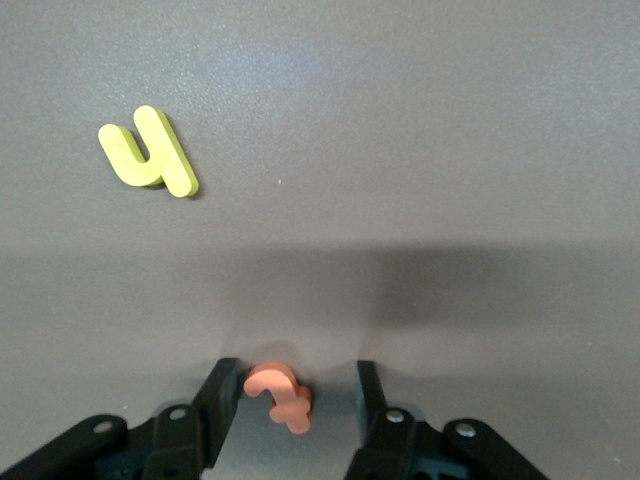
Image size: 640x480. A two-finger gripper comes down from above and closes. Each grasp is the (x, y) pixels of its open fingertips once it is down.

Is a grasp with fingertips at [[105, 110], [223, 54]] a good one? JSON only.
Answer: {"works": false, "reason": "slips"}

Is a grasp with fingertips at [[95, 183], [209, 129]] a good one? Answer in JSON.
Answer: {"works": true}

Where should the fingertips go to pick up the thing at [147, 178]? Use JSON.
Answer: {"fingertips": [[100, 189], [209, 134]]}

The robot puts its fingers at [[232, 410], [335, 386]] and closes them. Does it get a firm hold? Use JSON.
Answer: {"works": true}

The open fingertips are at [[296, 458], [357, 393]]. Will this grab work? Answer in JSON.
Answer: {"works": false, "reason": "slips"}

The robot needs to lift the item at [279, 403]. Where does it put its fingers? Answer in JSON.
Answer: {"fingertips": [[248, 421], [321, 363]]}

